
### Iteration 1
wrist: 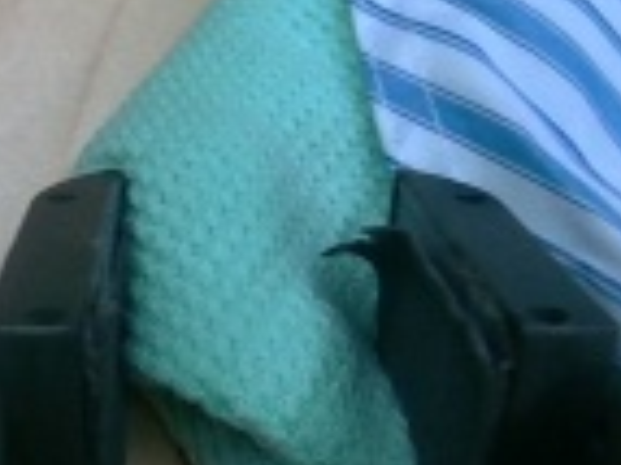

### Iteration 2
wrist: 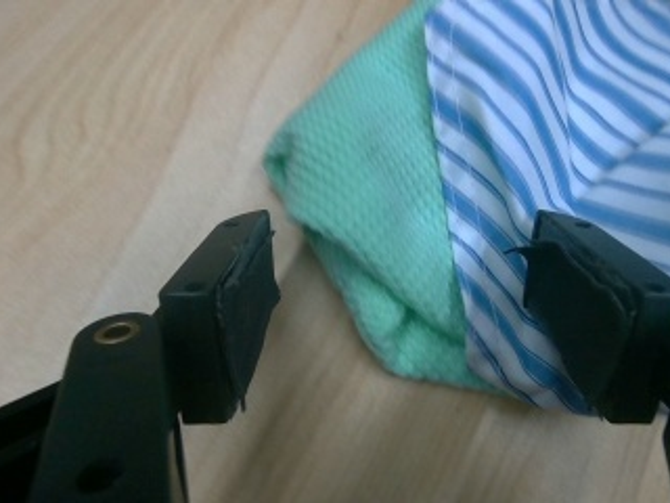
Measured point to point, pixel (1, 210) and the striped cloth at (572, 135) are 14.7 cm apart.
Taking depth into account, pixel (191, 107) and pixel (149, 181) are 2.5 cm apart.
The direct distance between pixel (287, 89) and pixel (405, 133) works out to 4.6 cm.
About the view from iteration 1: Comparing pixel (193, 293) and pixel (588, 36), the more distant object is pixel (588, 36).
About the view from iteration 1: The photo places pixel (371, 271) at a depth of 10.0 cm.
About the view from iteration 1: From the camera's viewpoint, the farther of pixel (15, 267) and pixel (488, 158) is pixel (488, 158).
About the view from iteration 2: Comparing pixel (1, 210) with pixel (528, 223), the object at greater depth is pixel (1, 210).
